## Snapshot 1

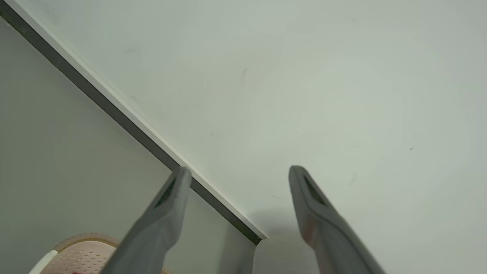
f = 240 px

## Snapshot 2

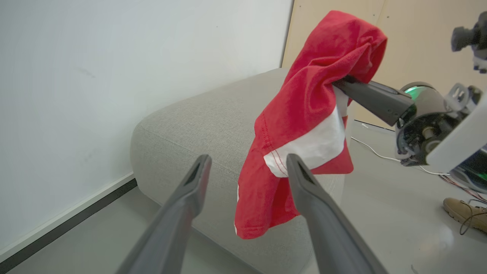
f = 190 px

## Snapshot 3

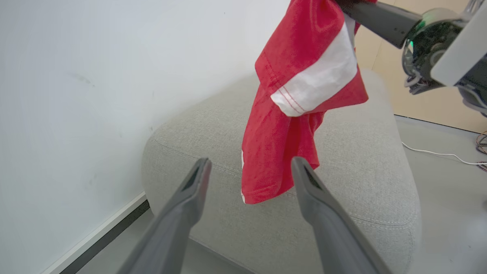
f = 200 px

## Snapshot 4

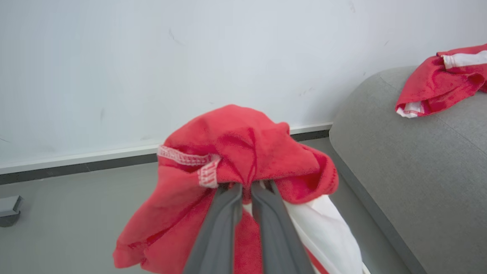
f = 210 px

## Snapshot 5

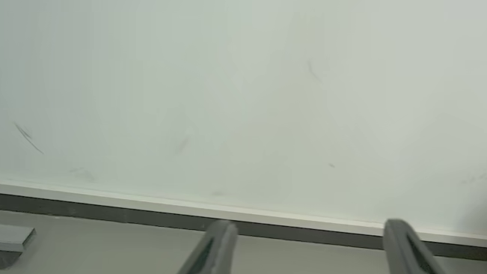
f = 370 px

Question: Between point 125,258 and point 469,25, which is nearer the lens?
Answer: Should be point 469,25.

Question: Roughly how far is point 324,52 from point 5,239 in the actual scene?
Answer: About 59.5 cm, straight-line.

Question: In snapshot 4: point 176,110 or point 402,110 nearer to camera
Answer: Point 402,110.

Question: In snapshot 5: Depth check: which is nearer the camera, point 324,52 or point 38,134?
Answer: Point 324,52 is closer to the camera.

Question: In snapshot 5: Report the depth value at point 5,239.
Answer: About 62.5 cm from the camera.

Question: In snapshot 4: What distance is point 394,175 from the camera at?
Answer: The depth is 42.7 cm.

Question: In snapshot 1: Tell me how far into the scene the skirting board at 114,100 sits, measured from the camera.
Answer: 63.8 cm from the camera.

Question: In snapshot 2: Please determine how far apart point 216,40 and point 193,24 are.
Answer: Best guess: 15.2 cm.

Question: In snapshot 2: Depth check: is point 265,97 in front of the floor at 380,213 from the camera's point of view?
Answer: yes

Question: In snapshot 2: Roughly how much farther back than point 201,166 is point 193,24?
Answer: It's 60.5 cm deeper.

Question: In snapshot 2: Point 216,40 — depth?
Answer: 83.9 cm or so.

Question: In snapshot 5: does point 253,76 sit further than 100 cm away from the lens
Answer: no

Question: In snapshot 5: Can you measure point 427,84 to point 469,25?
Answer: Roughly 10.4 cm in a straight line.

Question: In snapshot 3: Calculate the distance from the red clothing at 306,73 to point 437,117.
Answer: Roughly 165.5 cm.

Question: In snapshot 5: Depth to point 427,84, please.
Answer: Somewhere near 59.9 cm.

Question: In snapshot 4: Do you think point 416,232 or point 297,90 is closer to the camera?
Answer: The closer one is point 416,232.

